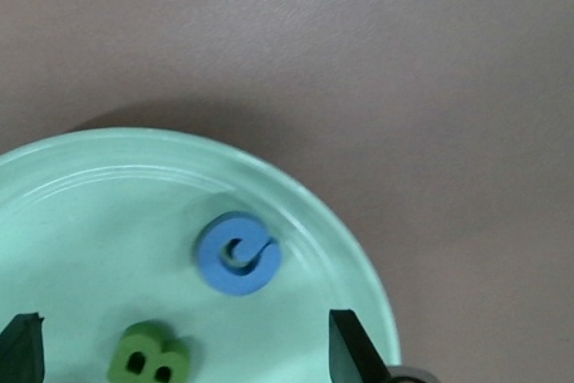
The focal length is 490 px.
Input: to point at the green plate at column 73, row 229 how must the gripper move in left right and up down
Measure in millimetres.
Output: left: 45 mm, then up: 23 mm
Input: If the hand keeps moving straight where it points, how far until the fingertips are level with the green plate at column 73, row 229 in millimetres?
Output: roughly 29 mm
